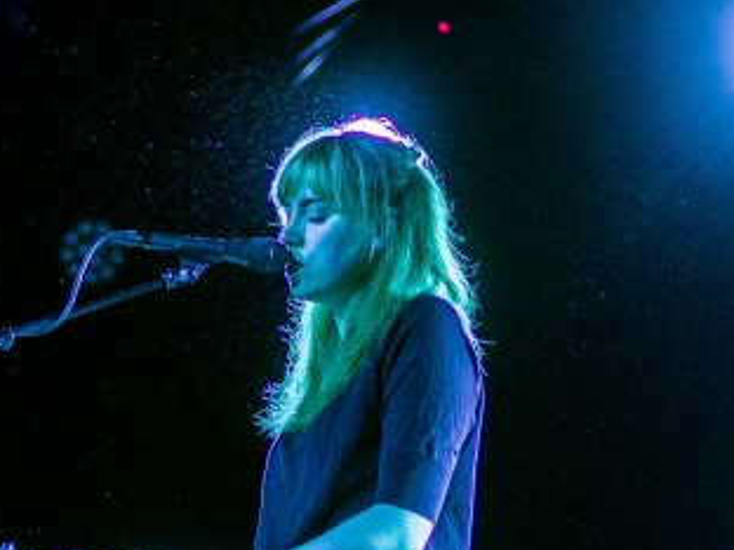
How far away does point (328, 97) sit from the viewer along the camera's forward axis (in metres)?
6.71

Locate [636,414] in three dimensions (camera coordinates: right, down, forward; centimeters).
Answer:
(139, 73, 774)

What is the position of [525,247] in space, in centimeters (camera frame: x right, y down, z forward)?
(80, -13, 760)

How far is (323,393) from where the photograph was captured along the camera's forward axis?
2714 millimetres

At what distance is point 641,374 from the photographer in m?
7.74

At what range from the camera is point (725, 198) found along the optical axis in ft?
24.5

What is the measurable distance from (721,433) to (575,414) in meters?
0.77

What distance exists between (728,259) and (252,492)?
268 centimetres

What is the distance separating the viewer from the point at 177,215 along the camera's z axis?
687cm

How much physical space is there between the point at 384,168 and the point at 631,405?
5.16m

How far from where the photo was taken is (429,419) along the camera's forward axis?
2.38 metres

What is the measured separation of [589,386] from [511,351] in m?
0.46

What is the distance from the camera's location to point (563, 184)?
7.48 metres

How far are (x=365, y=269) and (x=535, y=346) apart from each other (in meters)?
4.94

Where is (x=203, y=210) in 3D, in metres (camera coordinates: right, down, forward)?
(-0.74, -0.29, 6.85)

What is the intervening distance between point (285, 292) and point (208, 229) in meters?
0.53

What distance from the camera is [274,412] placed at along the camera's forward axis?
10.3 feet

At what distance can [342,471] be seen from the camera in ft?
8.22
